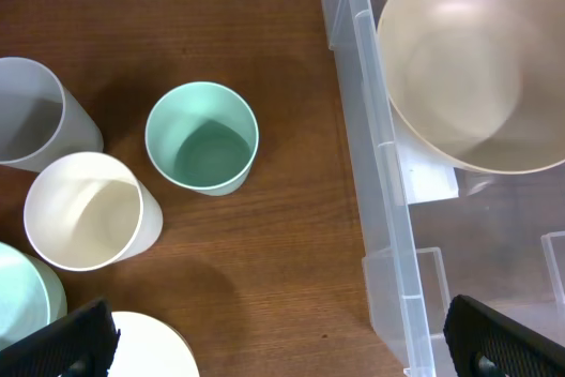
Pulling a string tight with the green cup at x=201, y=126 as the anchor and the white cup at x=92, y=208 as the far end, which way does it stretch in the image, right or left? Left
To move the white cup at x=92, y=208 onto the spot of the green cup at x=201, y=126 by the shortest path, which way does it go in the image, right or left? Right
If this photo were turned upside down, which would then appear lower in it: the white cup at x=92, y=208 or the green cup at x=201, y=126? The green cup
